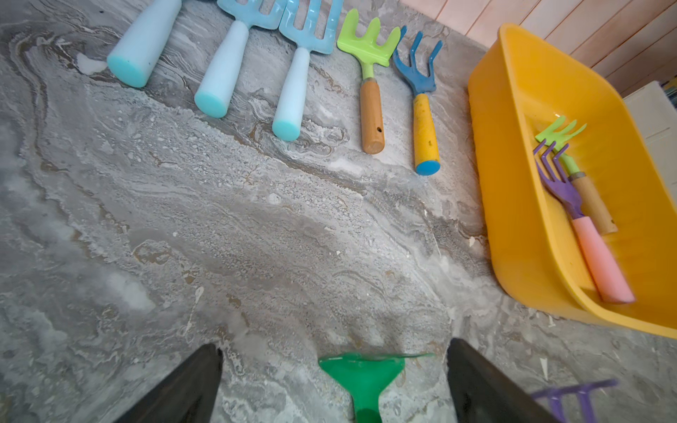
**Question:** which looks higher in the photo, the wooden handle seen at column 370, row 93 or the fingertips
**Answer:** In the photo, the wooden handle seen at column 370, row 93 appears higher than the fingertips.

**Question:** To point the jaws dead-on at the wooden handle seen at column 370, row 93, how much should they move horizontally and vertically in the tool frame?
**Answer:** You'd move 4.0 centimeters to the right and 8.2 centimeters up.

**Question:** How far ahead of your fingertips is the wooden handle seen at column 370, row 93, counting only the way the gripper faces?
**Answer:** Something like 22.4 centimeters.

